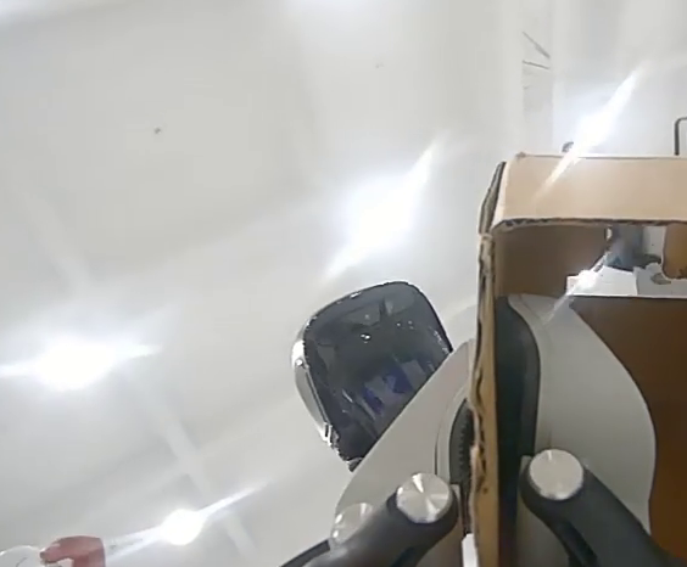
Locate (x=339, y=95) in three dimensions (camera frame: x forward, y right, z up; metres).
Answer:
(3.900, 0.026, 1.217)

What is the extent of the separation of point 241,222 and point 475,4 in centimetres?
211.6

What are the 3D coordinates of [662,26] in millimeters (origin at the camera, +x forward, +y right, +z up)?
(4281, 2517, 2070)

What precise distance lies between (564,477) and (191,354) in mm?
4260

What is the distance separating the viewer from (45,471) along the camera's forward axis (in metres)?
4.202

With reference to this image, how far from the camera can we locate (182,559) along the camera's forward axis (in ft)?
15.111

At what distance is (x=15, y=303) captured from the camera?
12.705ft

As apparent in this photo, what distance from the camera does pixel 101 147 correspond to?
12.195 ft

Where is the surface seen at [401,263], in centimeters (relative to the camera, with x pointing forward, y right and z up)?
(433.9, 48.6, 16.7)

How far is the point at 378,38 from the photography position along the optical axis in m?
3.842

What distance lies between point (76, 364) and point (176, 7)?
224.8 cm

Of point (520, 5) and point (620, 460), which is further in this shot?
point (520, 5)

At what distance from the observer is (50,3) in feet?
11.282

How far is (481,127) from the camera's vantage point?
417.5cm

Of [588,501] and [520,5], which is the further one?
[520,5]

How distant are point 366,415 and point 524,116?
413.9cm

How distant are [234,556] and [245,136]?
3.217 m

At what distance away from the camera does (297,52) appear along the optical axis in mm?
3781

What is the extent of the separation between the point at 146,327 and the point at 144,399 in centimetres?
52.1

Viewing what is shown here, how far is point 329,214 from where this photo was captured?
162.19 inches
